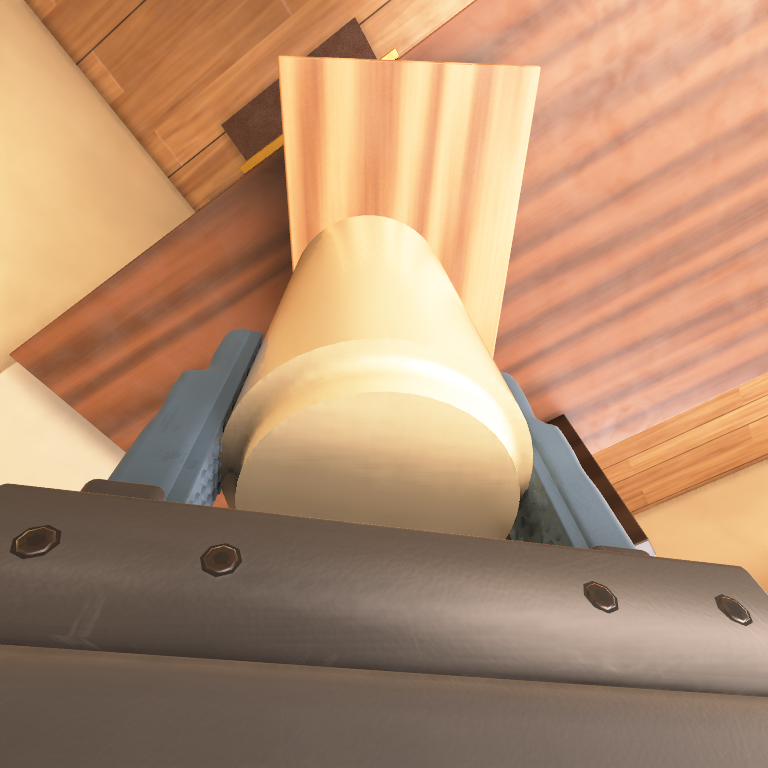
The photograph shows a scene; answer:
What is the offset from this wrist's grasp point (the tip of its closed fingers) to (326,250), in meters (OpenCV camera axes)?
(-0.016, -0.045, 0.009)

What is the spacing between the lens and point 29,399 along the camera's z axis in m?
0.613

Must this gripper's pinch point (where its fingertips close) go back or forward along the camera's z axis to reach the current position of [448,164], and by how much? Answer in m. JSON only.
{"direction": "forward", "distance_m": 0.232}

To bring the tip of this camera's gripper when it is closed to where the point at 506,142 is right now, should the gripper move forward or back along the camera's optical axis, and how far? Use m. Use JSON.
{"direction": "forward", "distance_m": 0.226}

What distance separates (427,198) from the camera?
39.7cm

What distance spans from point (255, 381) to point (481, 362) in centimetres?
4.7

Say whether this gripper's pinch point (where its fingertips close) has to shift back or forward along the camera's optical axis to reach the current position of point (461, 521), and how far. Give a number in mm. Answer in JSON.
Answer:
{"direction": "back", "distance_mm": 52}

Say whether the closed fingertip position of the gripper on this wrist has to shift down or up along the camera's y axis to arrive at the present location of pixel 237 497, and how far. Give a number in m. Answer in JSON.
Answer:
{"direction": "down", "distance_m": 0.025}

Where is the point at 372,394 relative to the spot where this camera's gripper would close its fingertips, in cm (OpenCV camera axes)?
(0.2, 0.4, -6.9)

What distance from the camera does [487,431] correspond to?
3.51 inches

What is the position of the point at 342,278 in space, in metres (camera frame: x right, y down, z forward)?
(-0.011, -0.029, 0.126)

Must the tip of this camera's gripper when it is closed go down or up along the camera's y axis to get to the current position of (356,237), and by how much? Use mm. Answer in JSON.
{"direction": "up", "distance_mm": 50}

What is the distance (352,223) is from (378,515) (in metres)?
0.131

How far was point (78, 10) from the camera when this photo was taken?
1.289m

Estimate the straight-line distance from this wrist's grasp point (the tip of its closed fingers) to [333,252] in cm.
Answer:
4.4

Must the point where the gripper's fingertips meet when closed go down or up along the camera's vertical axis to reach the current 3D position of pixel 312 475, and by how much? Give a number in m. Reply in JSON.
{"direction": "down", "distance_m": 0.020}

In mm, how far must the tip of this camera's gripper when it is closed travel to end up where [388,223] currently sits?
75

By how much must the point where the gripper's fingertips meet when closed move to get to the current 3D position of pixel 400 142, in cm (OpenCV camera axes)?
(1.7, -19.4, 22.2)

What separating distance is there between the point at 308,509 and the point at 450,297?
0.236ft

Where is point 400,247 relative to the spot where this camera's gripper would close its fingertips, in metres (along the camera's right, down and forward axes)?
(0.010, -0.045, 0.006)
